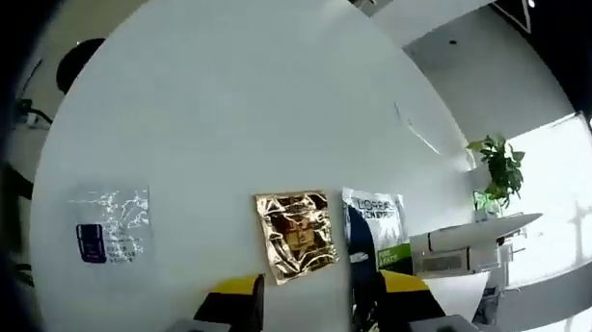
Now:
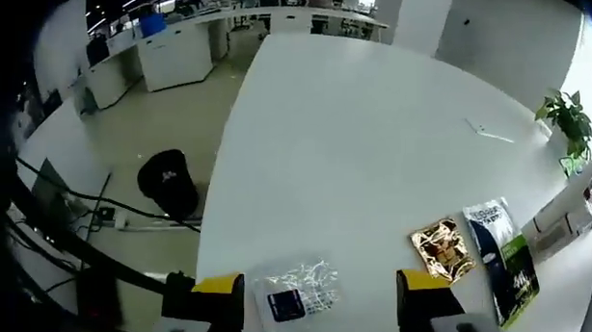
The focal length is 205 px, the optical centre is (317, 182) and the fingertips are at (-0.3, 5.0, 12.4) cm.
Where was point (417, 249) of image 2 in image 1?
[260, 217]
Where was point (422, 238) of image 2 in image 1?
[274, 205]
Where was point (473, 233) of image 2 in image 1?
[347, 222]
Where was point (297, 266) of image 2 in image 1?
[107, 195]
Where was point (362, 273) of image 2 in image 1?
[177, 227]
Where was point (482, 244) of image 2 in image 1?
[354, 239]
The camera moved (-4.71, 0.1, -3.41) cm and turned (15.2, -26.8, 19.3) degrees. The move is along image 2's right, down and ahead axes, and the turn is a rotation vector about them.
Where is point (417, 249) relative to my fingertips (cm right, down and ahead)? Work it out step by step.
Match in image 1: (260, 217)
Lens distortion: too large to triangulate
Estimated depth ≈ 15.3 cm
Right of the camera ≈ 8.5 cm
Down from the camera ≈ 5.8 cm
From the fingertips = (right, down, depth) − fingertips = (8.5, 5.8, 15.3) − (-0.3, 5.0, 12.4) = (8.8, 0.8, 2.9) cm
If I closed now, would that point be between the fingertips? no
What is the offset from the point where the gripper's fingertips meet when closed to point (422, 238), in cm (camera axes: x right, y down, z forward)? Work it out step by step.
Match in image 1: (274, 205)
Lens distortion: too large to triangulate
Estimated depth ≈ 16.0 cm
Right of the camera ≈ 9.4 cm
Down from the camera ≈ 5.0 cm
From the fingertips = (right, down, depth) − fingertips = (9.4, 5.0, 16.0) − (-0.3, 5.0, 12.4) = (9.7, 0.0, 3.6) cm
If I closed now, would that point be between the fingertips? no
